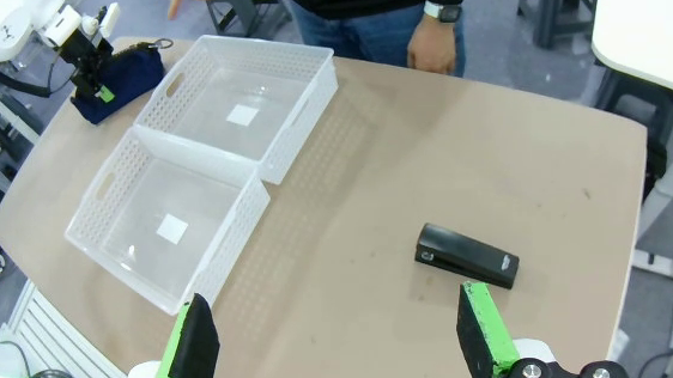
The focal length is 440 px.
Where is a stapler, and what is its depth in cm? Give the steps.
Pixel: (466, 255)
Edges: (418, 241), (516, 272)
Span in the image = sqrt((516 - 418)**2 + (272 - 241)**2) = 103 px
Actual span ~ 11.2 cm
Distance = focal length * actual span / span in the image = 440 * 11.2 / 103 = 47.8 cm
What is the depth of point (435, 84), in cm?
63.7
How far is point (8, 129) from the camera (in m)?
2.327
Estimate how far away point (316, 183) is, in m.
0.589
